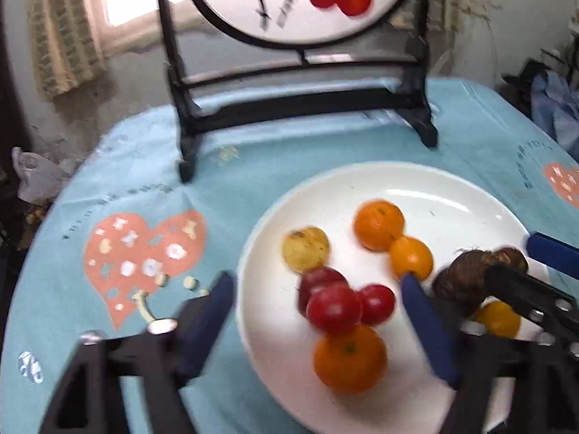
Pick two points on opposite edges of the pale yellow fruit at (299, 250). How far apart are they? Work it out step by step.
Real size: about 3.7 cm
Edges: (282, 257), (328, 241)
Apparent size = sqrt((328 - 282)^2 + (257 - 241)^2) = 49 px
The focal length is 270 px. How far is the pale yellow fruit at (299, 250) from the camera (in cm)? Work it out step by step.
Distance from the camera = focal length * real size / apparent size = 270 * 3.7 / 49 = 20.4 cm
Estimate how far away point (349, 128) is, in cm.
38.7
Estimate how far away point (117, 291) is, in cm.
19.1
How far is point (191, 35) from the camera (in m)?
0.726
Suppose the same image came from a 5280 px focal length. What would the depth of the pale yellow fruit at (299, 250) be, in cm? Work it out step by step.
Distance from the camera = focal length * real size / apparent size = 5280 * 3.7 / 49 = 398.7 cm
